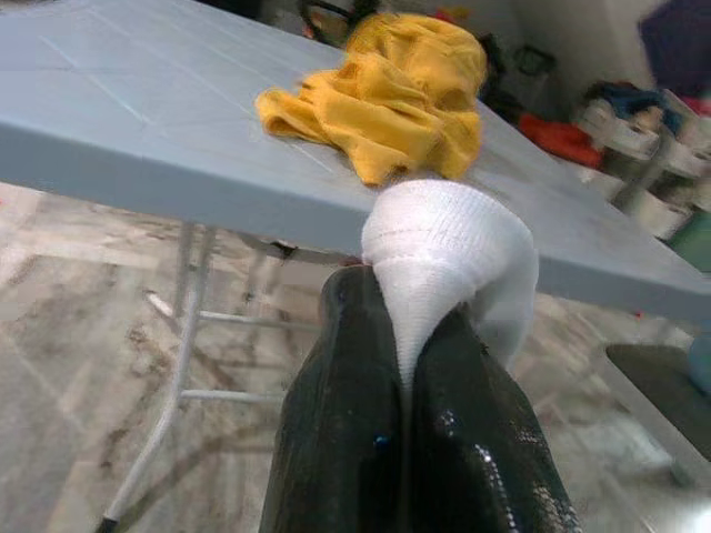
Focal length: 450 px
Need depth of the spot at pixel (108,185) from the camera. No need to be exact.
28 centimeters
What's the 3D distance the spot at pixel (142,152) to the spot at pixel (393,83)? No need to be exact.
22 centimeters
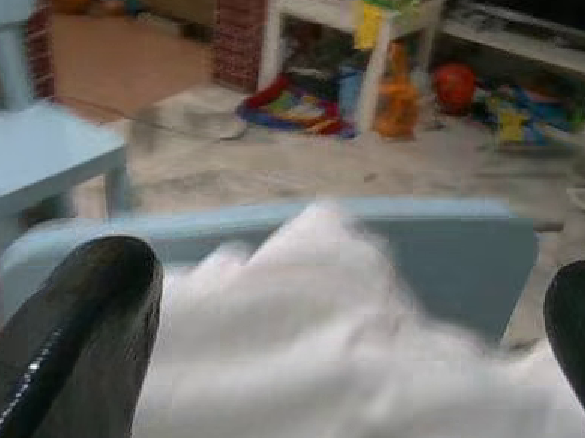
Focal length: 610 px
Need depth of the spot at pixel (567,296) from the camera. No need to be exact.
10 centimeters
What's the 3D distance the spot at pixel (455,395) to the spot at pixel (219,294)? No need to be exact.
8 centimeters
